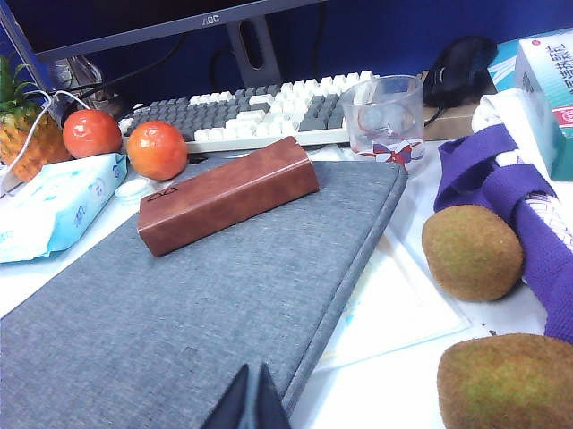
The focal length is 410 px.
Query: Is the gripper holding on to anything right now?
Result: No, the gripper isn't holding anything.
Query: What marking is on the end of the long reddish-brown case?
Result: A glasses outline
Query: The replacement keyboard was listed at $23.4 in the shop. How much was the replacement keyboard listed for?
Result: It was listed at $23.4.
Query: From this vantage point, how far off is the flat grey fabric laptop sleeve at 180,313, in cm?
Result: 29.1 cm
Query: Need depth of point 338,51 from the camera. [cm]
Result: 61.5 cm
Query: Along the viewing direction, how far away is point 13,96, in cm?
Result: 62.1 cm
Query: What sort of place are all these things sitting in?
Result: They're on a white desk with a computer monitor and keyboard at the back.
